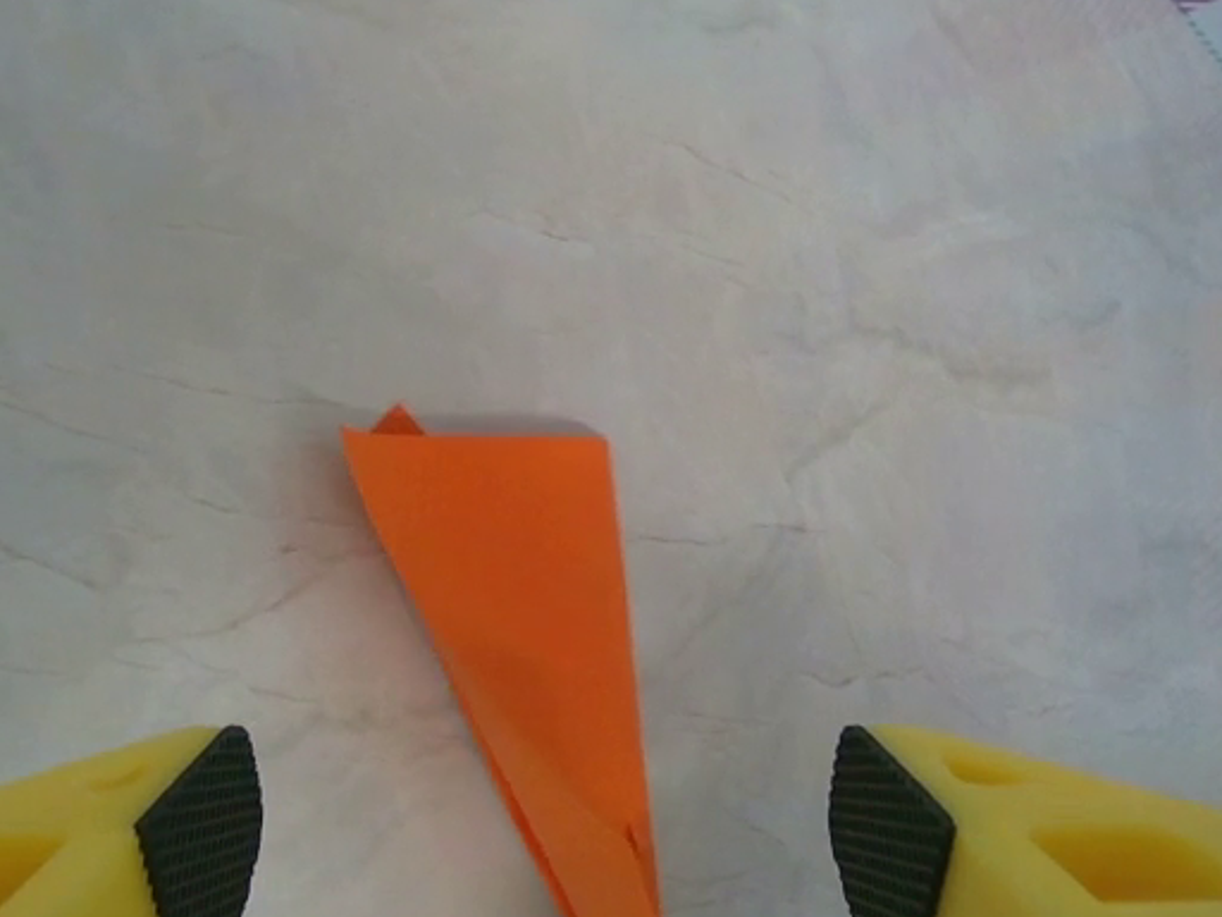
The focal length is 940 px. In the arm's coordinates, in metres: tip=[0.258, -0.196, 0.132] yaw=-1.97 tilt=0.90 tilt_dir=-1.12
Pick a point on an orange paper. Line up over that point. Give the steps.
Orange paper: pixel (492, 524)
Going straight down, the gripper lands at: (159, 689)
Offset right in the image ≈ 0.068 m
Offset up in the image ≈ 0.033 m
Image right, in the arm's axes = (cos(yaw), sin(yaw)) = (cos(-1.97), sin(-1.97)) = (-0.389, -0.921)
Image up, in the arm's axes = (-sin(yaw), cos(yaw)) = (0.921, -0.389)
Move = offset right * image right + offset up * image up = 0.068 * (-0.389, -0.921) + 0.033 * (0.921, -0.389) = (0.004, -0.075) m
Target = tip + move = (0.258, -0.196) + (0.004, -0.075) = (0.262, -0.271) m
Distance to move = sqrt(0.004^2 + (-0.075)^2) = 0.075 m
Lined up before moving (within 0.02 m)? 0.075 >= 0.02, so no
